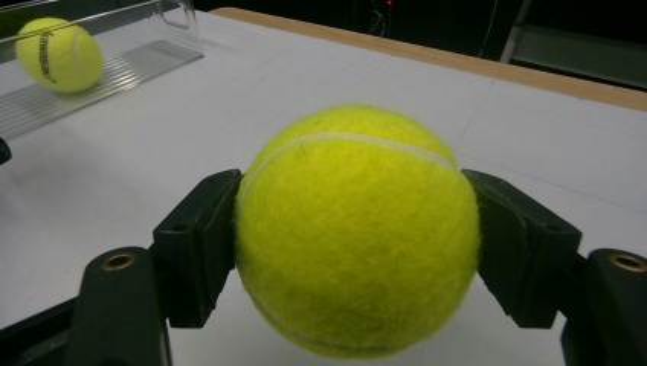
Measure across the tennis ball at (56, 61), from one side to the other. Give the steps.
Actual size ~ 5.7 cm
Edge pixels: (46, 86), (72, 26)
Size in pixels = sqrt((72 - 46)**2 + (86 - 26)**2) = 65 px
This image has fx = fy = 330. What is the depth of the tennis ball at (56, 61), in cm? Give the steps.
Depth = focal length * actual size / size in pixels = 330 * 5.7 / 65 = 28.9 cm
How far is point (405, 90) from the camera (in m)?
0.336
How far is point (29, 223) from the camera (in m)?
0.210
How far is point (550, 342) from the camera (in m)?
0.154
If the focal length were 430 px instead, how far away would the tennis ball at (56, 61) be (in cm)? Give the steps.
Depth = focal length * actual size / size in pixels = 430 * 5.7 / 65 = 37.7 cm
